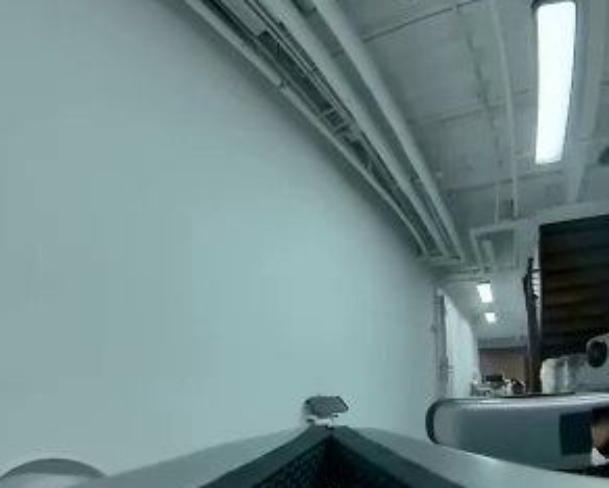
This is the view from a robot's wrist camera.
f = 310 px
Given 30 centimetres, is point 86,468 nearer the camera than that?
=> no
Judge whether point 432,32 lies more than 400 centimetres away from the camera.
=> no
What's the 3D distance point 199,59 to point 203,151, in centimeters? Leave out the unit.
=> 41.6
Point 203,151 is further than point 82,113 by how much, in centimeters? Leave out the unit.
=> 36.7
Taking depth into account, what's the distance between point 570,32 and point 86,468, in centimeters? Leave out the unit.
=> 212.4
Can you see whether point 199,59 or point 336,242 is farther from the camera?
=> point 336,242
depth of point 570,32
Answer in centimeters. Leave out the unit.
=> 98.1
